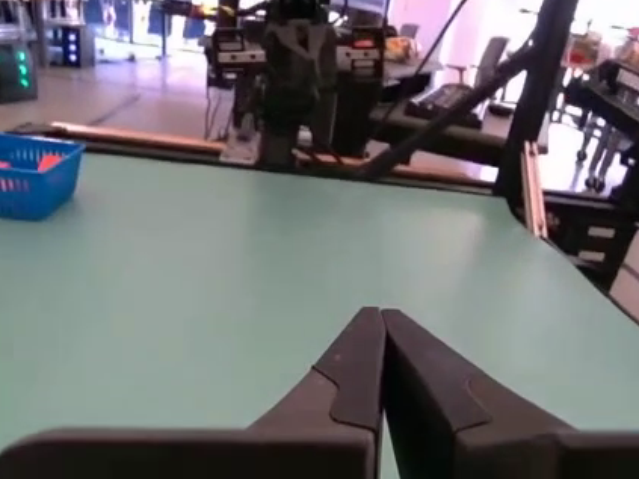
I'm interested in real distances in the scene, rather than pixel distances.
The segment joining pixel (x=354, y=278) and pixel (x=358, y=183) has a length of 29.9 cm.
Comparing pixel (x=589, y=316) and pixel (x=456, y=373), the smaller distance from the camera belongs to pixel (x=456, y=373).
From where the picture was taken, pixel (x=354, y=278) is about 48.9 cm away.
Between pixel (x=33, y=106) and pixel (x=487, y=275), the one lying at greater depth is pixel (x=33, y=106).
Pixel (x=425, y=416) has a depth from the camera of 6.7 cm.
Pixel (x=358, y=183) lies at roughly 75.9 cm from the camera.
